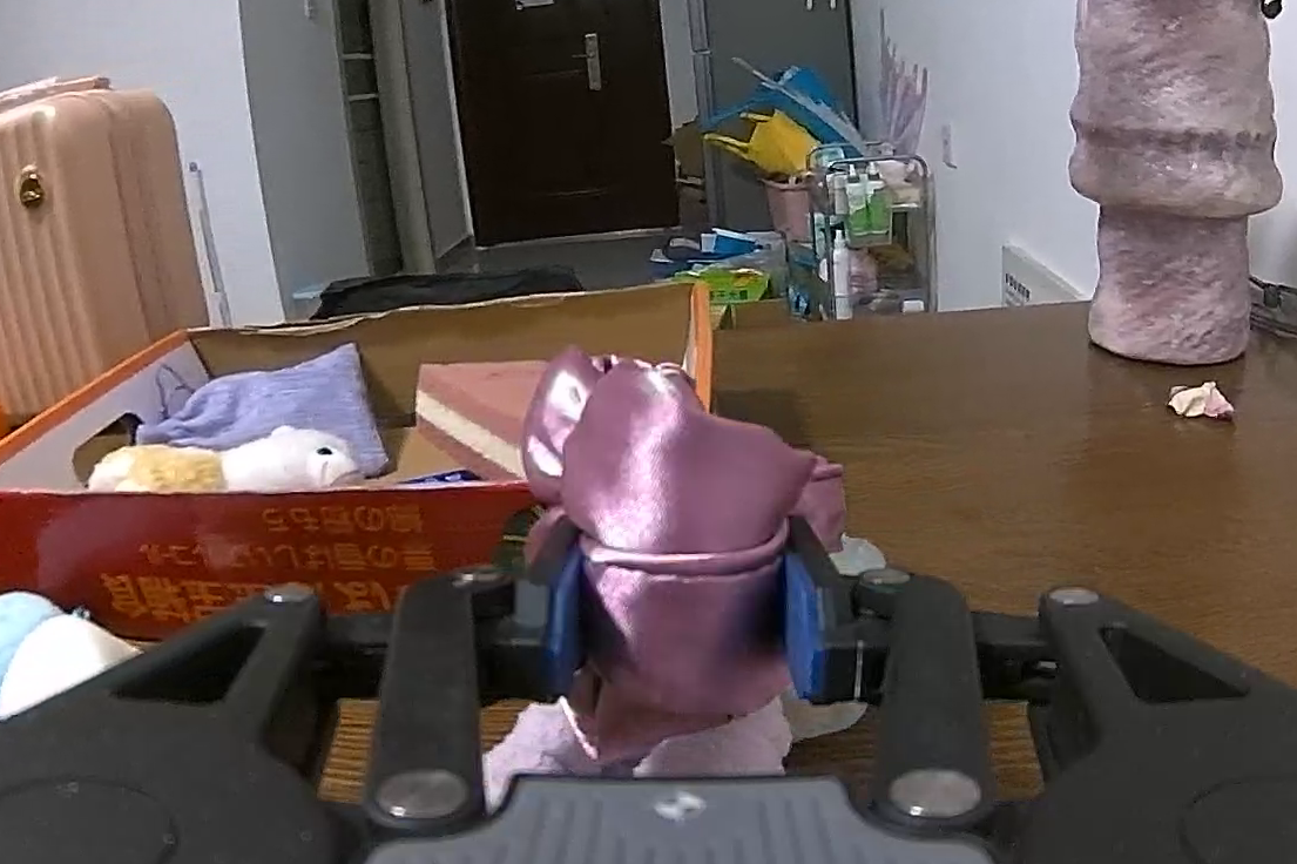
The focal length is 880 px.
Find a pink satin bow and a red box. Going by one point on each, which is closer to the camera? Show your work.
Pink satin bow: at (682, 499), depth ≈ 12.4 cm
Red box: at (148, 562), depth ≈ 27.7 cm
Compare the depths: 12.4 < 27.7
Closer: pink satin bow
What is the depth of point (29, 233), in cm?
47.6
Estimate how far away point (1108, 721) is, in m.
0.063
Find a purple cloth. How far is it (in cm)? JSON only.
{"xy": [317, 393], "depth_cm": 44.6}
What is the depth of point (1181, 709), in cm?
6.1
